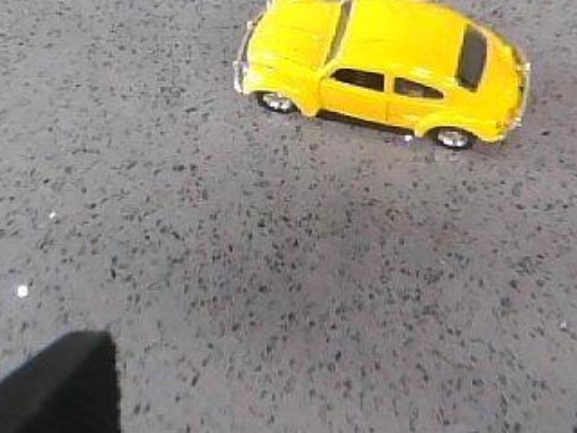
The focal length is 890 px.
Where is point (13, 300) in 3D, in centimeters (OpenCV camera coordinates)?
(-9.5, 2.9, 32.4)

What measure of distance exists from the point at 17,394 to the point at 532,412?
22.8 centimetres

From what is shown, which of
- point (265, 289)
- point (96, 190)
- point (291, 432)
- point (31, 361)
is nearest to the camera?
point (31, 361)

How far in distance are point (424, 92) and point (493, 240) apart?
5.9cm

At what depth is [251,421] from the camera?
0.300 meters

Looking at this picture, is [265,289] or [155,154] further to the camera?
[155,154]

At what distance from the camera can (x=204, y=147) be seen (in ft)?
1.128

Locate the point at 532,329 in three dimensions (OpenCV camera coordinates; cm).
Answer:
(8.5, 3.9, 30.4)

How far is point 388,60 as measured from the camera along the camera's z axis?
0.310 meters

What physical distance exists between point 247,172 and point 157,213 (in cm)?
3.6

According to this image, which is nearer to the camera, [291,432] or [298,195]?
[291,432]

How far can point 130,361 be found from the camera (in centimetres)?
31.2

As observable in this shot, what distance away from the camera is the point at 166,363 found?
1.019 feet

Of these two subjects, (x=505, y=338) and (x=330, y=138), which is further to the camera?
(x=330, y=138)

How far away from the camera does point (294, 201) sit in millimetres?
331

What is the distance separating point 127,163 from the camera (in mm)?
343

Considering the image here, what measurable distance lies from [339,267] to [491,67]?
0.092 m

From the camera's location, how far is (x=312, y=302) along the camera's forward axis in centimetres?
31.5

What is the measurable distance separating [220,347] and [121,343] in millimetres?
34

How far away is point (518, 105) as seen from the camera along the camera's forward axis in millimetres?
324

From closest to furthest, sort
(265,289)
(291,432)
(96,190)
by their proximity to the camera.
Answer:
(291,432), (265,289), (96,190)

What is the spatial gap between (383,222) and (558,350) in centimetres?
7.7

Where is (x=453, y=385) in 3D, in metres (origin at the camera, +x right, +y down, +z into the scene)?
(0.056, 0.057, 0.298)
